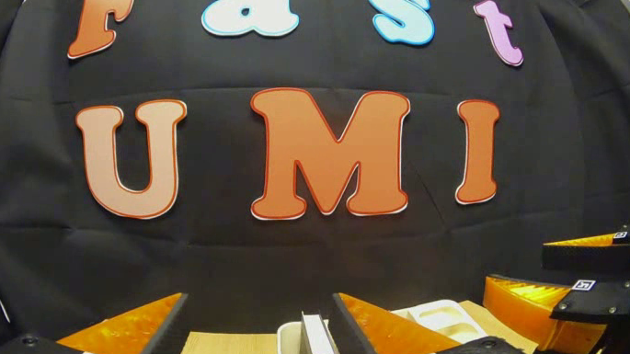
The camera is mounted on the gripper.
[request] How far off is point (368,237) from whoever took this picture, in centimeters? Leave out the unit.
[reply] 53.4
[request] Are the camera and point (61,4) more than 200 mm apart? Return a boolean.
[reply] True
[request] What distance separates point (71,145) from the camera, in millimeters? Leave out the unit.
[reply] 434
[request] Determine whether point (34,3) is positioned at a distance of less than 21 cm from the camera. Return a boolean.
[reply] False
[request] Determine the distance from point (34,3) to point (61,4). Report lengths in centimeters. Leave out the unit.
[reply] 8.3
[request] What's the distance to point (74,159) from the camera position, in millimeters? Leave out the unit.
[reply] 439
